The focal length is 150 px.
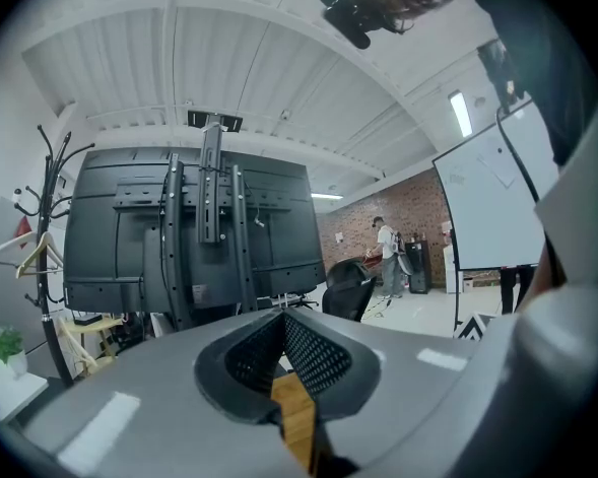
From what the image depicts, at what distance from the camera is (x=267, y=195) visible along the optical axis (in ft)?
1.851

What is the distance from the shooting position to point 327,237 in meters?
4.590

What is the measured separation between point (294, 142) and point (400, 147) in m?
1.951

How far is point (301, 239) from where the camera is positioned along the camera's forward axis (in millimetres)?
704

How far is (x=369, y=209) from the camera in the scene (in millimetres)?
3540

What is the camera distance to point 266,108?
140.4cm

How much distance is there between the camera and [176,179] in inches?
13.82

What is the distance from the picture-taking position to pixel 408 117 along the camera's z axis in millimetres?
1580

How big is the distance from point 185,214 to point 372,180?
3.993m

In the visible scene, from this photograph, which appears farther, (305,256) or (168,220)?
(305,256)

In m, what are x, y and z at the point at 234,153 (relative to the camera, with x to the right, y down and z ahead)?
(-0.294, -0.395, 0.608)

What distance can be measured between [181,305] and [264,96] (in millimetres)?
1948

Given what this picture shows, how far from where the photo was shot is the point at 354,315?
0.968 meters

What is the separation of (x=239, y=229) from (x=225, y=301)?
0.245 m

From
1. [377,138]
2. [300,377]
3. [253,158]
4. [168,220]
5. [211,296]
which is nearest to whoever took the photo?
[300,377]

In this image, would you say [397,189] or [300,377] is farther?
[397,189]

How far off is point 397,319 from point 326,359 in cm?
251.8

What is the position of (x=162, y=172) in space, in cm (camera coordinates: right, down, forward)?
(-49.3, -24.7, 40.7)

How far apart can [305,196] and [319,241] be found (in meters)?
0.241

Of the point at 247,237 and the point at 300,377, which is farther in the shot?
the point at 247,237

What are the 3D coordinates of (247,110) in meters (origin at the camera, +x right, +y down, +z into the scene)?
(-0.569, -1.493, 1.375)

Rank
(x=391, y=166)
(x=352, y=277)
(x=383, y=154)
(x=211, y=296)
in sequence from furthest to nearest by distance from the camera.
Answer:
(x=391, y=166) → (x=383, y=154) → (x=352, y=277) → (x=211, y=296)

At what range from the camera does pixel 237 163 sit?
0.601m
